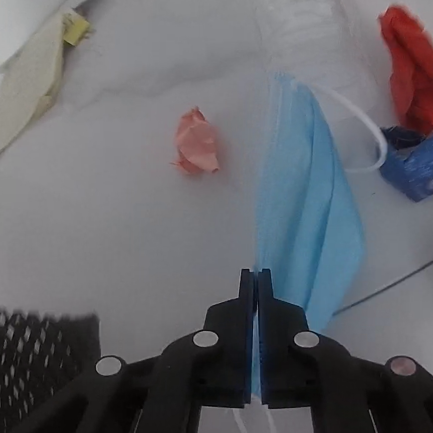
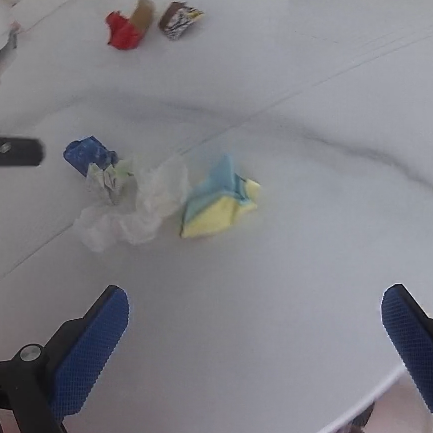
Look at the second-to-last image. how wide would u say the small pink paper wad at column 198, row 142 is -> 1.2in.
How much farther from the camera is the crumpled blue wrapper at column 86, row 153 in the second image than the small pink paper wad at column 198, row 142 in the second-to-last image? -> 1.8in.
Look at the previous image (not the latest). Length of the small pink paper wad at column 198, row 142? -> 1.9in.
